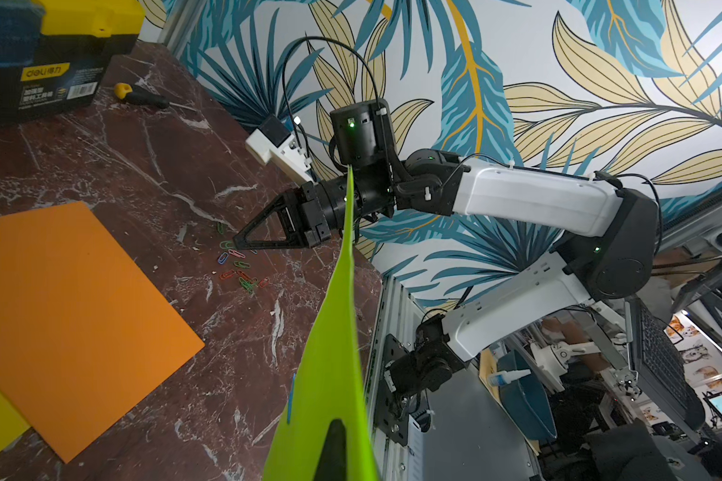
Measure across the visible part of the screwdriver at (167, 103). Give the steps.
True span ≈ 15.8 cm
Endpoints: (114, 90), (198, 112)
Apparent span = √((198 - 114)² + (112 - 90)²) = 87 px
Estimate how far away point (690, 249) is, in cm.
64.8
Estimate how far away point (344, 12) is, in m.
0.627
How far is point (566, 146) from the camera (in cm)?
63.9
